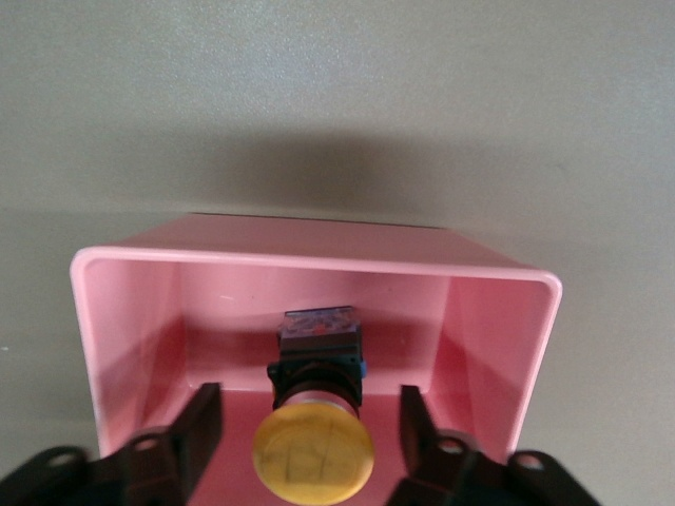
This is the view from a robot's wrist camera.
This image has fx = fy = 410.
Query: Consider the yellow button at [312, 454]. Is the pink bin at [127, 315] to its right or its left in the image?
Result: left
Query: Down or up in the picture: which way must the pink bin at [127, 315] go to end up at the yellow button at [312, 454]?
Result: down
